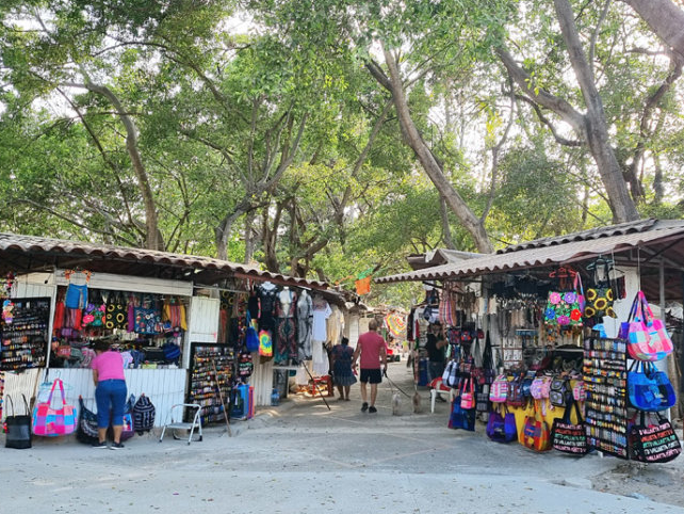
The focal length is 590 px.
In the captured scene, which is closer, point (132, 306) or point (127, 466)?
point (127, 466)

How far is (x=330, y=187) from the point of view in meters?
20.2

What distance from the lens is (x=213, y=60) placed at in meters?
15.1

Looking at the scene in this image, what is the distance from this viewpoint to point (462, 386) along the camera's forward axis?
956cm

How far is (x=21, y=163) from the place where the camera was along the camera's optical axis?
15.0m

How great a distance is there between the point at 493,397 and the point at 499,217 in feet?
39.6

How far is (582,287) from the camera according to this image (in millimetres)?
8360

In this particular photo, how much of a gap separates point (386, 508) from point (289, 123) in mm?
12304

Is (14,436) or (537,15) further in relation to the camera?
(537,15)

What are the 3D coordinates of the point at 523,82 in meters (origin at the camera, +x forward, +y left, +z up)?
(12.35, -3.85, 3.68)

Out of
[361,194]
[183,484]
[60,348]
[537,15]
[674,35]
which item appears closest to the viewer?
[183,484]

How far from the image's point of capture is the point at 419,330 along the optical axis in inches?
606

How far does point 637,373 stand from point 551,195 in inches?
380

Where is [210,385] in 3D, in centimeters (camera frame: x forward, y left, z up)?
(1008, 225, -220)

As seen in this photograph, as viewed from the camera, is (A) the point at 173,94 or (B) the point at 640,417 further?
(A) the point at 173,94

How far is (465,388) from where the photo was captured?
9.51 meters

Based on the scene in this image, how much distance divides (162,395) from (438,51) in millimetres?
9402

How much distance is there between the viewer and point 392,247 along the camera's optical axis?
2063cm

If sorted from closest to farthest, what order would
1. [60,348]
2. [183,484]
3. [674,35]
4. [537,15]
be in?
[183,484]
[674,35]
[60,348]
[537,15]

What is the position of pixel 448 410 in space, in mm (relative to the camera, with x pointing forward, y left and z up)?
(12181, -2244, -3235)

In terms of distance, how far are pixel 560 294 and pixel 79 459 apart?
664 cm

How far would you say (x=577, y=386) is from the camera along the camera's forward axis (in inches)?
292

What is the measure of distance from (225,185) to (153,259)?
8.04 metres
